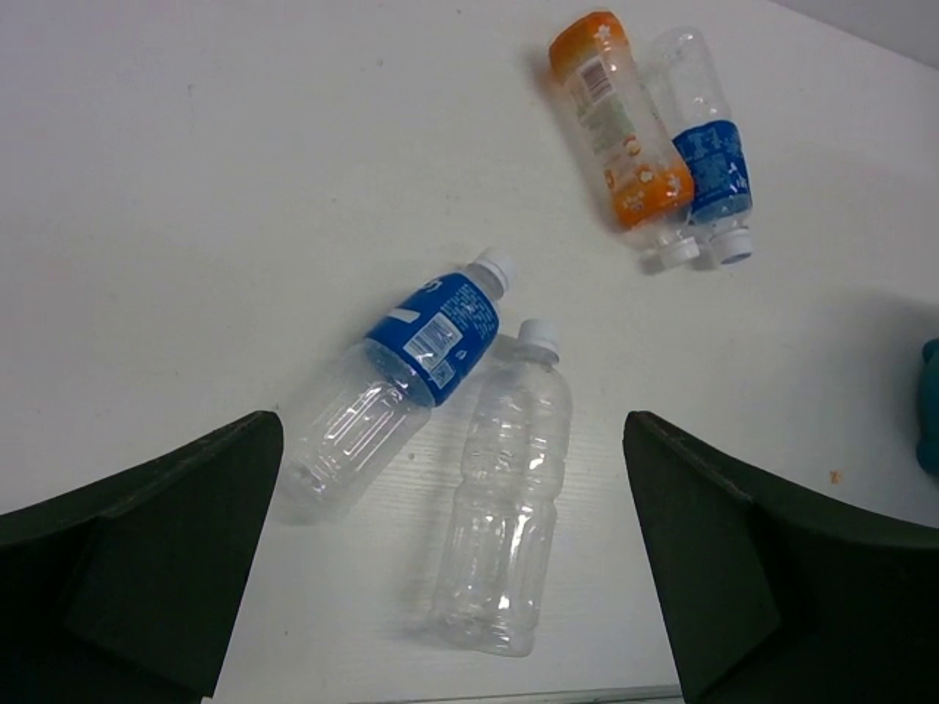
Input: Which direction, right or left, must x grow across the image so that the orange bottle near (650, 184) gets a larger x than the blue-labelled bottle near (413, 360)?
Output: right
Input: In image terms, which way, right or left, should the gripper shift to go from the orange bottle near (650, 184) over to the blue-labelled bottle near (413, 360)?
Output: left
